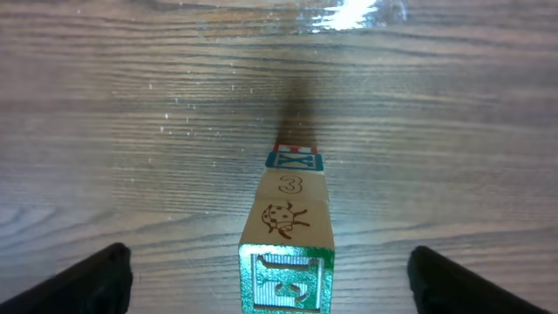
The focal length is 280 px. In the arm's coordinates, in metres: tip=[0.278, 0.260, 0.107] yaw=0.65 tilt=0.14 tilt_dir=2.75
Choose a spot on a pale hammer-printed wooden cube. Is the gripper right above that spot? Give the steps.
Pale hammer-printed wooden cube: pixel (285, 184)
Spot straight below the gripper: (276, 252)
Gap right in the picture ≈ 0.001 m
Gap up in the picture ≈ 0.009 m
Picture right, in the arm's axes = (cos(yaw), sin(yaw)) = (cos(0.65), sin(0.65)) = (0.796, 0.605)
Picture up, in the arm's axes = (-sin(yaw), cos(yaw)) = (-0.605, 0.796)
Move = gap right × picture right + gap up × picture up = 0.001 × (0.796, 0.605) + 0.009 × (-0.605, 0.796) = (-0.005, 0.008) m
New position = tip + move = (0.278, 0.260) + (-0.005, 0.008) = (0.273, 0.268) m
Distance to move = √((-0.005)² + 0.008²) = 0.009 m
Lined up (within 0.02 m)? 0.009 < 0.02, so yes
